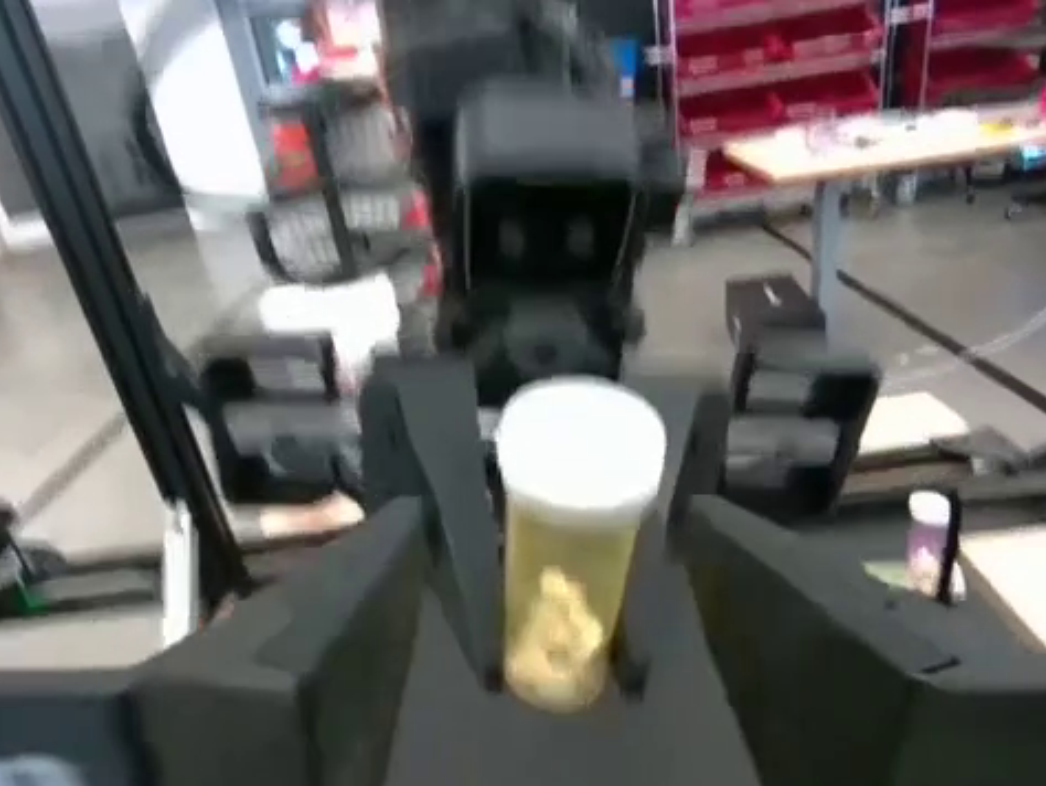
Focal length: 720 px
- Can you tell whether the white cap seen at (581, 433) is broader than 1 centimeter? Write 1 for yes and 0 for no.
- 1
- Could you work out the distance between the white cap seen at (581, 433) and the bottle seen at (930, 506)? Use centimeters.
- 52.6 centimeters
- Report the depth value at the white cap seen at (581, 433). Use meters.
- 0.118 meters
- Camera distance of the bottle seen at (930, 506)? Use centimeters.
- 53.0 centimeters
